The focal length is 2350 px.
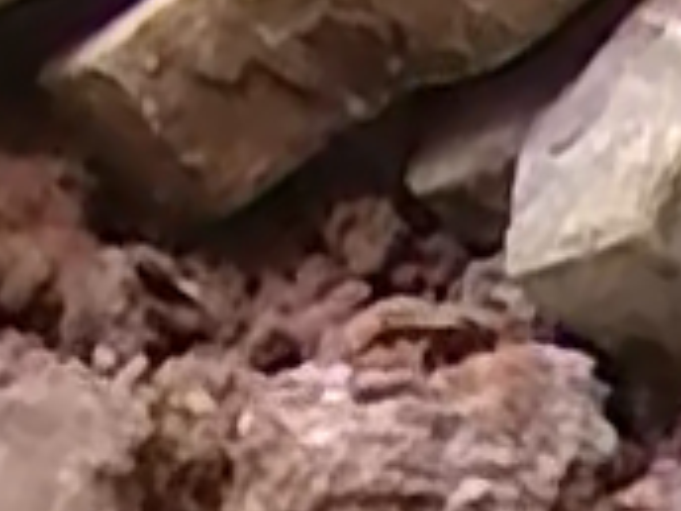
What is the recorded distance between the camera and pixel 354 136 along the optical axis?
69.2 cm

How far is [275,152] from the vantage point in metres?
0.69

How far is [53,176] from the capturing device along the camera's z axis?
697mm

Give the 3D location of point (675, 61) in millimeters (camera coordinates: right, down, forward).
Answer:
(85, -49, 593)

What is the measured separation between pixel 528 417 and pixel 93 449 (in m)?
0.10

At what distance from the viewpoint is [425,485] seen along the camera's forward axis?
53.2cm

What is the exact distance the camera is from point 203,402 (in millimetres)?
660

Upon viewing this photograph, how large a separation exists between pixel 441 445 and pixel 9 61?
10.55 inches

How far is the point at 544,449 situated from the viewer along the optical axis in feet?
1.80

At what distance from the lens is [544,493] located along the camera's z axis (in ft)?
1.78

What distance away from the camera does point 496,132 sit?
65.1 cm

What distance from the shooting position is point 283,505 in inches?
21.09

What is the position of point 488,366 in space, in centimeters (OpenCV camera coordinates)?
(3.6, 2.7, 56.6)

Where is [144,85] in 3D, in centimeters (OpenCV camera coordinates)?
(-5.6, -4.9, 67.7)

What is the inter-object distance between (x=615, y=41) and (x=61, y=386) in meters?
0.17
